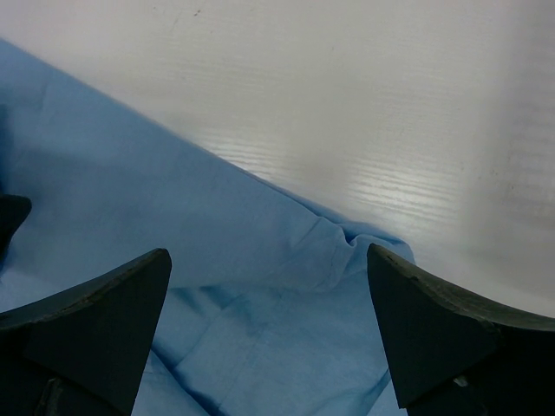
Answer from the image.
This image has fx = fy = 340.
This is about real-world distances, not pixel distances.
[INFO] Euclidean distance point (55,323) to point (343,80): 22.9 cm
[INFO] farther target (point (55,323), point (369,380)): point (369,380)
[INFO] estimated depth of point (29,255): 27.7 cm
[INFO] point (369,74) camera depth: 24.1 cm
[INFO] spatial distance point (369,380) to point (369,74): 21.8 cm
